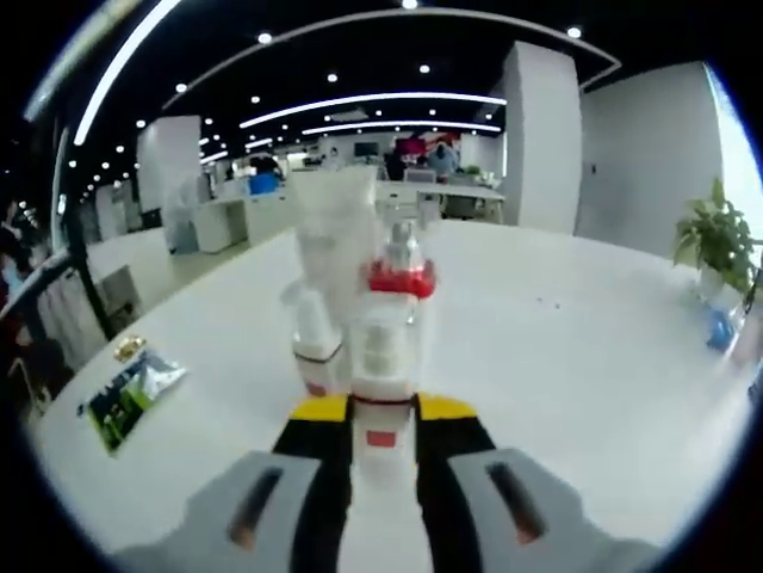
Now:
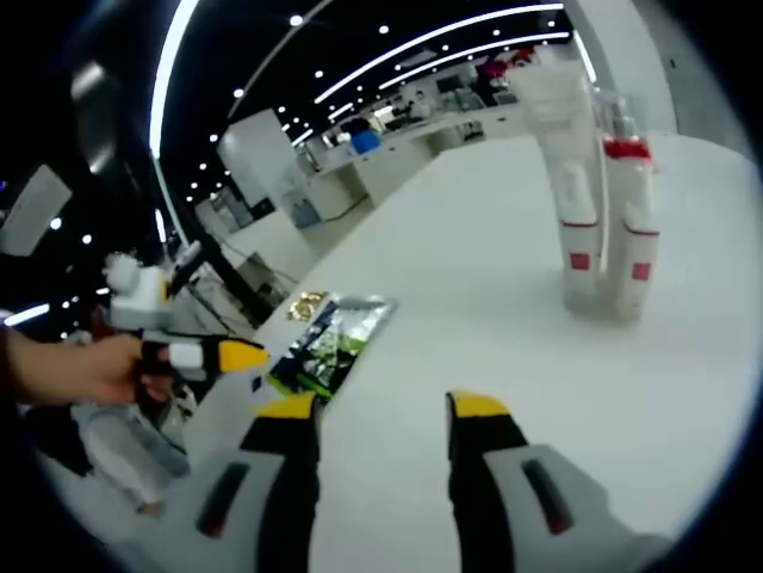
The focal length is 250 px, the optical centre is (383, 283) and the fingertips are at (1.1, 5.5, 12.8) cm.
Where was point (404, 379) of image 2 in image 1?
[170, 444]
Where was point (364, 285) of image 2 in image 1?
[172, 346]
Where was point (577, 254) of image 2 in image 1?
[312, 384]
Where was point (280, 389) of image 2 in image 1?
[93, 422]
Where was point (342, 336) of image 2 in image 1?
[141, 389]
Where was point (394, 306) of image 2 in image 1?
[184, 374]
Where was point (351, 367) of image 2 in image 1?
[138, 420]
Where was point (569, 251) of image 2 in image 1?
[303, 378]
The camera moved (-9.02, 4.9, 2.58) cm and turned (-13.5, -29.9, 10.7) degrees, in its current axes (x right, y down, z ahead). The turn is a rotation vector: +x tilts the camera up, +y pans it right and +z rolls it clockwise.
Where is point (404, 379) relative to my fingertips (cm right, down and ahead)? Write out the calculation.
In image 1: (170, 444)
Lens distortion: too large to triangulate
Depth by eye ≈ 20.6 cm
Right of the camera ≈ 1.9 cm
Down from the camera ≈ 8.3 cm
Offset = (right, down, depth) − fingertips = (1.9, 8.3, 20.6) − (1.1, 5.5, 12.8) = (0.8, 2.8, 7.8) cm
Between the fingers? no
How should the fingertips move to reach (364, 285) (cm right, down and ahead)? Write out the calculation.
In image 1: (172, 346)
Lens distortion: too large to triangulate
Depth by eye ≈ 35.4 cm
Right of the camera = (x − centre x) × depth / focal length = (364 − 383) × 35.4 / 250 = -2.7 cm
Down from the camera = (y − centre y) × depth / focal length = (285 − 283) × 35.4 / 250 = 0.3 cm
Offset = (right, down, depth) − fingertips = (-2.7, 0.3, 35.4) − (1.1, 5.5, 12.8) = (-3.8, -5.2, 22.6) cm
Between the fingers? no
